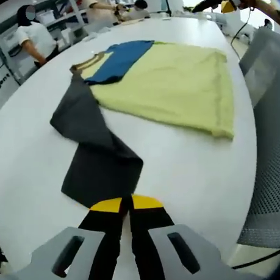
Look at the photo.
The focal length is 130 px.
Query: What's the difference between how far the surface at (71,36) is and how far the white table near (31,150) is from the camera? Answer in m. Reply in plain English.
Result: Close to 1.001 metres.
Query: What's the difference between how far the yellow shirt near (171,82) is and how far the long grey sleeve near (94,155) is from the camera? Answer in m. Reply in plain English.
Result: Close to 0.056 metres.
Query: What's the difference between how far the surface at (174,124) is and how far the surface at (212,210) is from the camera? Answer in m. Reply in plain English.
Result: Close to 0.061 metres.
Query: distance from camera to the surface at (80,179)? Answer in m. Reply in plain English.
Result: Looks like 0.137 metres.
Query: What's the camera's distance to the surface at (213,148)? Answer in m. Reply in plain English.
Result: Depth: 0.135 metres.
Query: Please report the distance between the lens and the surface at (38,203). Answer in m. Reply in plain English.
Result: Around 0.125 metres.
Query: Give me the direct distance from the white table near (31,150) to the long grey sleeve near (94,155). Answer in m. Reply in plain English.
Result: Roughly 0.158 metres.
